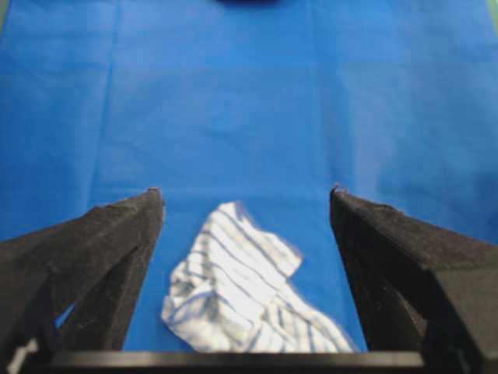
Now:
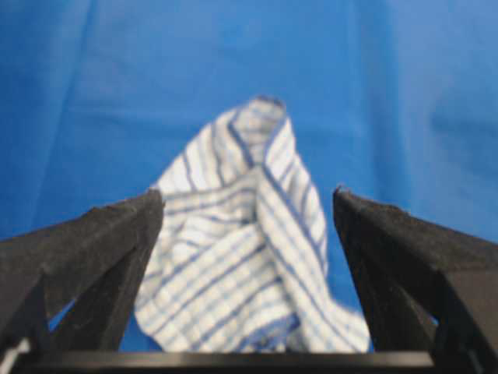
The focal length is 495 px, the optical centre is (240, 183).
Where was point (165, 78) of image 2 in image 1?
[169, 161]
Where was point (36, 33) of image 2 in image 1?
[63, 122]
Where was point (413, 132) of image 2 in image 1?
hidden
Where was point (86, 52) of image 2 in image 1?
[105, 139]
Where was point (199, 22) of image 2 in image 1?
[196, 110]
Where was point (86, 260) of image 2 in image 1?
on the gripper
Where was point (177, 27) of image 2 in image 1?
[178, 115]
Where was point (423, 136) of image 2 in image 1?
hidden
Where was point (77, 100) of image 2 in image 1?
[100, 182]
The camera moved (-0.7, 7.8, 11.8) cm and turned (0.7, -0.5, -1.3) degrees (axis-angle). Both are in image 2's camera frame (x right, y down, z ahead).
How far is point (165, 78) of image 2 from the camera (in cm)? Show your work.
Match in image 1: (169, 161)
Lens distortion: small
Corrected for the turn = (169, 161) rotated by (-0.7, 0.5, 1.3) degrees = (174, 166)
Parallax in y = 166 - 78 = 88 px
Pixels from centre = 166 - 183 = -17 px
Depth = (focal length * move down - pixels from centre * move ahead) / parallax = (495 * 7.8 - (-17) * 11.8) / 88 = (3861 - (-200.6)) / 88 = 4061.6 / 88 = 46.2 cm
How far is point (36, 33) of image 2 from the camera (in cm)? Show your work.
Match in image 1: (63, 122)
Lens distortion: small
Corrected for the turn = (63, 122) rotated by (-0.7, 0.5, 1.3) degrees = (69, 124)
Parallax in y = 124 - 33 = 91 px
Pixels from centre = 124 - 183 = -59 px
Depth = (focal length * move down - pixels from centre * move ahead) / parallax = (495 * 7.8 - (-59) * 11.8) / 91 = (3861 - (-696.2)) / 91 = 4557.2 / 91 = 50.1 cm
